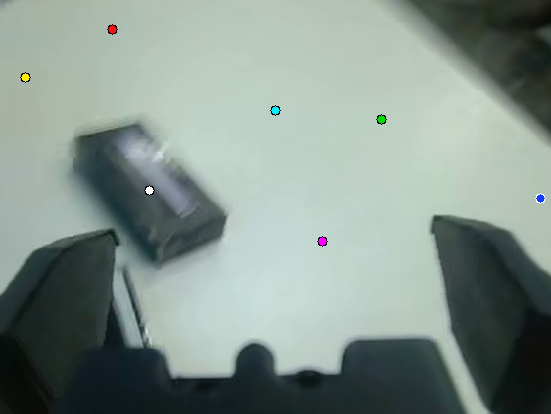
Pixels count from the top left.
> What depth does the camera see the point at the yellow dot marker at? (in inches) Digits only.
14.8
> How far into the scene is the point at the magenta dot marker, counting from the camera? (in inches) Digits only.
12.9
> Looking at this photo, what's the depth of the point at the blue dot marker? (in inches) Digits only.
18.0
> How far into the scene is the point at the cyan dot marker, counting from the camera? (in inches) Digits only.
17.6
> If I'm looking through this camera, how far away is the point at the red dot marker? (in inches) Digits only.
18.7
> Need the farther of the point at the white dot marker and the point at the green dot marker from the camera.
point at the green dot marker
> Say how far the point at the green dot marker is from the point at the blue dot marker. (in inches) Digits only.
7.5
